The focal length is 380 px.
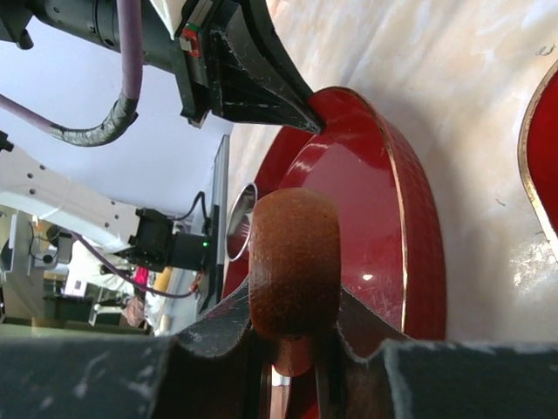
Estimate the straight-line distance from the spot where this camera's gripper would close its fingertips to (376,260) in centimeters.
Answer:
6.3

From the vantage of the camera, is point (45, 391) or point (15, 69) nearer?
point (45, 391)

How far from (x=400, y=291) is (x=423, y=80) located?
4.34 inches

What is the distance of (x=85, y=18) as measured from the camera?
248 mm

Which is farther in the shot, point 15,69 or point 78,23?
point 15,69

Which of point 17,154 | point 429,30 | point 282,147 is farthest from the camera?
point 17,154

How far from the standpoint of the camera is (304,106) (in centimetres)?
27.9

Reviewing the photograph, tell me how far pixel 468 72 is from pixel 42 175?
50.5cm

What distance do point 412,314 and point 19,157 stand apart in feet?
1.663

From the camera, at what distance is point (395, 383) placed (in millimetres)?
32

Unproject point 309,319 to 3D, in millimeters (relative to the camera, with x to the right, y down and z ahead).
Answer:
(6, 21, 70)

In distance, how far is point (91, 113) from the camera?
2.644 feet

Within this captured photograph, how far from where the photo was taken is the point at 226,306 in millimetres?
95

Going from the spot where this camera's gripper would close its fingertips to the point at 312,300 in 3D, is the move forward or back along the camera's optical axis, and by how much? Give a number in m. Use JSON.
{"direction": "back", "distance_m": 0.079}

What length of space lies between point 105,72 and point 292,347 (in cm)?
80.4

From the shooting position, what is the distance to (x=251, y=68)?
24.2cm

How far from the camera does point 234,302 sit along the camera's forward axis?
97 millimetres

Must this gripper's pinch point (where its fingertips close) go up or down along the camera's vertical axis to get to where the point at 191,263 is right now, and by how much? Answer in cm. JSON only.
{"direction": "down", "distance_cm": 6.9}

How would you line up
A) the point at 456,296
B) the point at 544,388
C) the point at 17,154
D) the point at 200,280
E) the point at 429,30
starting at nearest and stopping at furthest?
1. the point at 544,388
2. the point at 456,296
3. the point at 429,30
4. the point at 17,154
5. the point at 200,280

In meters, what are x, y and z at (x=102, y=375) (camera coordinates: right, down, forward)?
(-0.015, 0.014, 0.033)

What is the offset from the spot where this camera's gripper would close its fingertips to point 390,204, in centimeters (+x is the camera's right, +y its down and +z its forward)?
(5.1, -2.4, 4.4)

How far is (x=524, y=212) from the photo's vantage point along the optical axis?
0.399 ft

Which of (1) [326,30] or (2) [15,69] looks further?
(2) [15,69]

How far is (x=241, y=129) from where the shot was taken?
675 mm

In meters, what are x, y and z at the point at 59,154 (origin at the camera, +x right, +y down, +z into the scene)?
(-0.480, -0.120, 0.863)

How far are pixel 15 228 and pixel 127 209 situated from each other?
0.438 metres

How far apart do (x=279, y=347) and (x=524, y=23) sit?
0.496 feet
